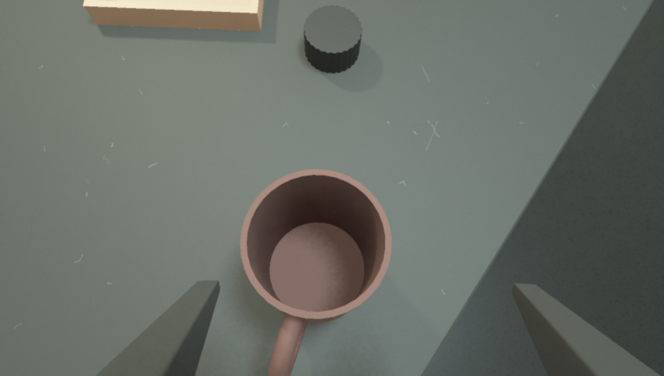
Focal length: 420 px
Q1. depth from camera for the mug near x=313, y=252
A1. 11.5in

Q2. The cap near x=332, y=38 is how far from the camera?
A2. 12.8in

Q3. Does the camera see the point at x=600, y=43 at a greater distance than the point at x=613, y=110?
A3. no

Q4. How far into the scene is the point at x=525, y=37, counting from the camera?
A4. 14.3in

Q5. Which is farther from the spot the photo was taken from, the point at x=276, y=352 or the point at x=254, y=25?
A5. the point at x=254, y=25

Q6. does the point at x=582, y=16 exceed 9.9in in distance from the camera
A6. yes

